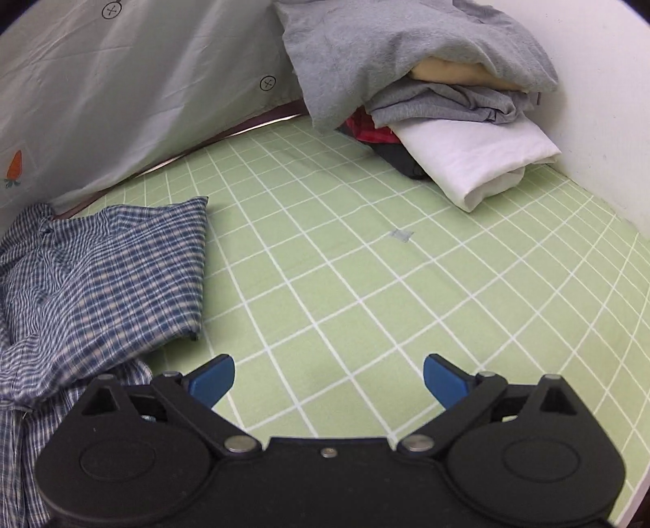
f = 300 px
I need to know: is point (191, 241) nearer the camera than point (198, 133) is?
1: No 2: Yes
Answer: 2
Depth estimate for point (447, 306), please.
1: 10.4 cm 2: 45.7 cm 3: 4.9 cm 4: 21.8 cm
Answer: 4
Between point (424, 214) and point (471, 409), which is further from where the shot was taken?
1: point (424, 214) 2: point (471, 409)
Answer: 1
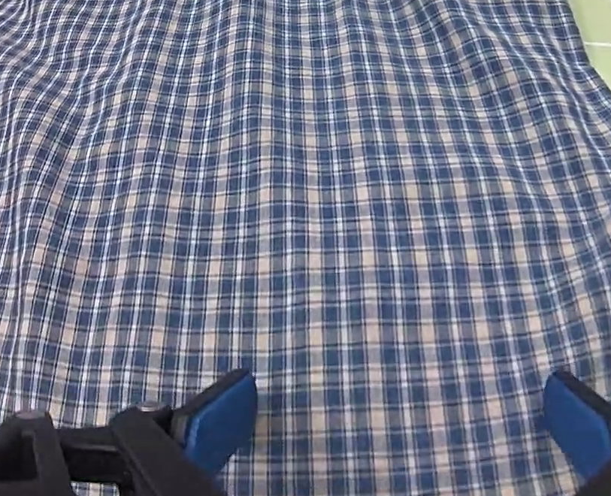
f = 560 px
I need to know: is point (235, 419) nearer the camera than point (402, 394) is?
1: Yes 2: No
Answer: 1
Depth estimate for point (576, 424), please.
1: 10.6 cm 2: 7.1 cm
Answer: 1
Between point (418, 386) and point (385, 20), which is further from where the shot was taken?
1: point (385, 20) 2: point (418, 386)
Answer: 1
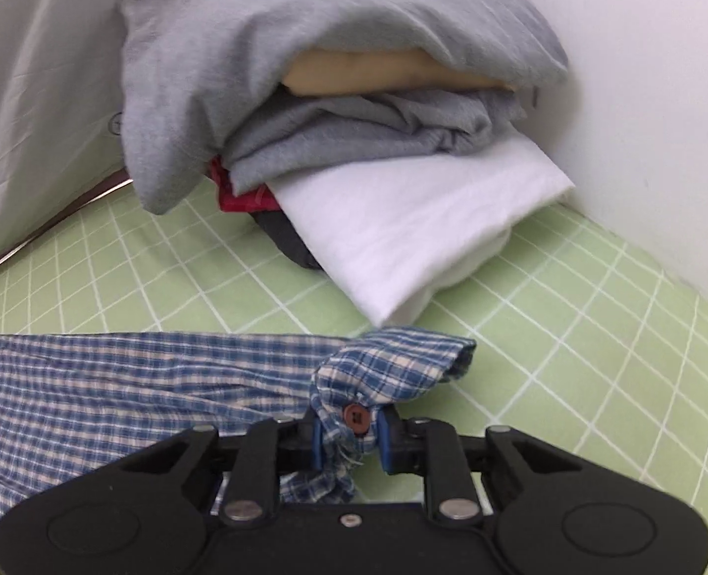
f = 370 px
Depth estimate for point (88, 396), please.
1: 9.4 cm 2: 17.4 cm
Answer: 2
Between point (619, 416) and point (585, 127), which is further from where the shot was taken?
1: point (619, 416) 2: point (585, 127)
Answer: 2
